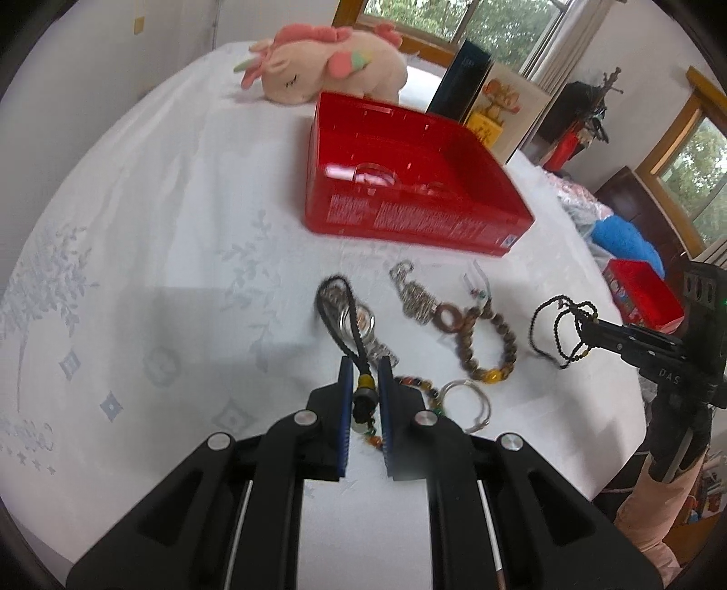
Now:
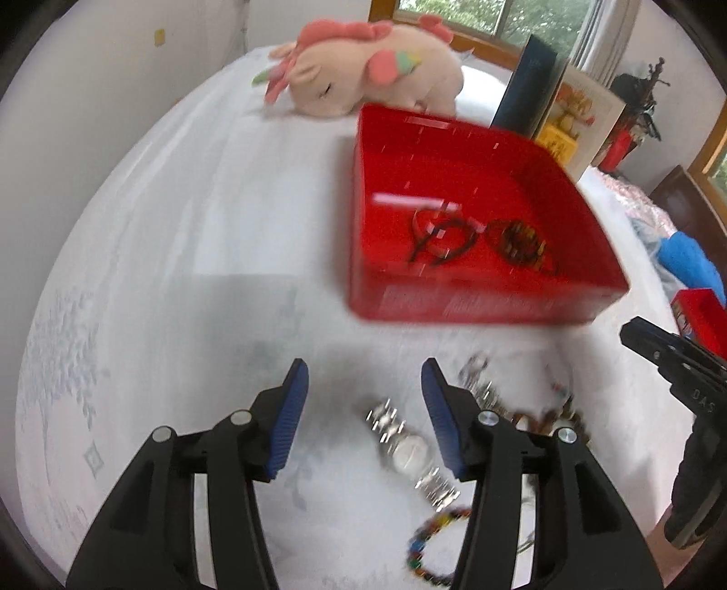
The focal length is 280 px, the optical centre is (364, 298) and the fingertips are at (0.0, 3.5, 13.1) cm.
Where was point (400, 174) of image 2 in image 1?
[347, 147]
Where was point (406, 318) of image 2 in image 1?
[346, 234]
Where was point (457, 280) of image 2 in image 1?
[384, 192]
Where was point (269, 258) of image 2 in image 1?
[243, 196]
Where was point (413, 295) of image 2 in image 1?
[351, 203]
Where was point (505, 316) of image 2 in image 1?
[425, 235]
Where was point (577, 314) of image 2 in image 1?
[491, 241]
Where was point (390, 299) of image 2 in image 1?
[334, 208]
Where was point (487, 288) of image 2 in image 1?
[409, 201]
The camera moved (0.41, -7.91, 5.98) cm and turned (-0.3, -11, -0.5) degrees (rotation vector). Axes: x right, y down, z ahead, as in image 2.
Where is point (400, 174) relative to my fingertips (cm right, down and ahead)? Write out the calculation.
Match in image 1: (347, 147)
Lens distortion: too large to triangulate
Estimated depth ≈ 29.1 cm
Right of the camera ≈ 4.0 cm
Down from the camera ≈ -14.0 cm
Offset = (right, down, depth) - fingertips = (4.0, -14.0, 29.1) - (0.0, 3.5, 13.1) = (4.0, -17.5, 16.0) cm
Is that point where the fingertips would close? no
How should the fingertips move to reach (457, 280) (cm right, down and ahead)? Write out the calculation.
Match in image 1: (384, 192)
Lens distortion: too large to triangulate
Estimated depth ≈ 15.1 cm
Right of the camera ≈ 5.2 cm
Down from the camera ≈ -1.0 cm
Offset = (right, down, depth) - fingertips = (5.2, -1.0, 15.1) - (0.0, 3.5, 13.1) = (5.2, -4.5, 2.0) cm
Is that point where the fingertips would close? no
